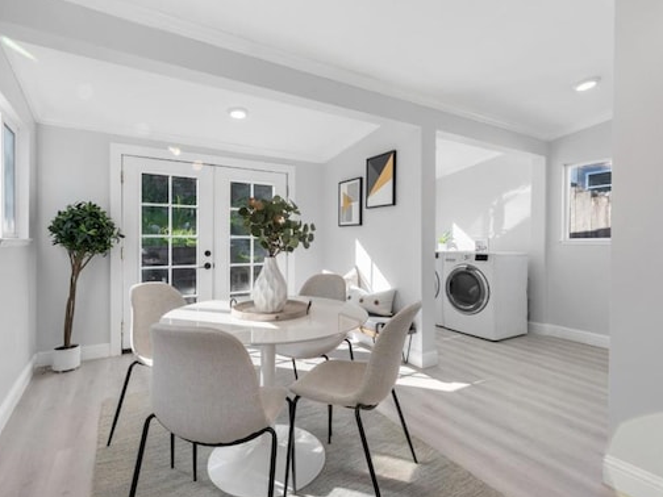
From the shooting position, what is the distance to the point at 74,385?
2679mm

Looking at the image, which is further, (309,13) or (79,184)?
(79,184)

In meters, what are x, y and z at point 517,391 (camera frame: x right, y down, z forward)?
(1.38, 1.06, 2.76)

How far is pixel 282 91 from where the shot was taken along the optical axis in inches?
95.3

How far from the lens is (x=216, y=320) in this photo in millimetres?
1684

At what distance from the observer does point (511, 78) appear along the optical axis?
2922mm

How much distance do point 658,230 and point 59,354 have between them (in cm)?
398

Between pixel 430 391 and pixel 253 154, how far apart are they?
300 centimetres

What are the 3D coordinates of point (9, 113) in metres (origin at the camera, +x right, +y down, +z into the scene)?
(-2.17, -0.91, 2.34)

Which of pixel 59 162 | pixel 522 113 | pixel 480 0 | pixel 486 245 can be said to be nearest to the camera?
pixel 480 0

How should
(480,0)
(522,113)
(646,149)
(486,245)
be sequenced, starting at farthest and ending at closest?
(486,245), (522,113), (480,0), (646,149)

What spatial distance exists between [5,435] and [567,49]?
14.1 ft

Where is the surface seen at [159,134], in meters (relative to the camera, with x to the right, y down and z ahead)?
(-1.69, -1.12, 3.47)

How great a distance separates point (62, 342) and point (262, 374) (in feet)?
7.76

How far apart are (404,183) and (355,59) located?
1212 millimetres

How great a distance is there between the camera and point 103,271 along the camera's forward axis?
129 inches

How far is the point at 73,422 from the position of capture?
2.16 m

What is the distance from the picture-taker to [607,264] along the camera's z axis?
12.7 feet

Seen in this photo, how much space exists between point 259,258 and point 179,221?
0.99m

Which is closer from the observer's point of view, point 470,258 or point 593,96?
point 593,96

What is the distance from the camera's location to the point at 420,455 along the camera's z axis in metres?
1.90

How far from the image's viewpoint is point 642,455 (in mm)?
1640

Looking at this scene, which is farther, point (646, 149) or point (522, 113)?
point (522, 113)
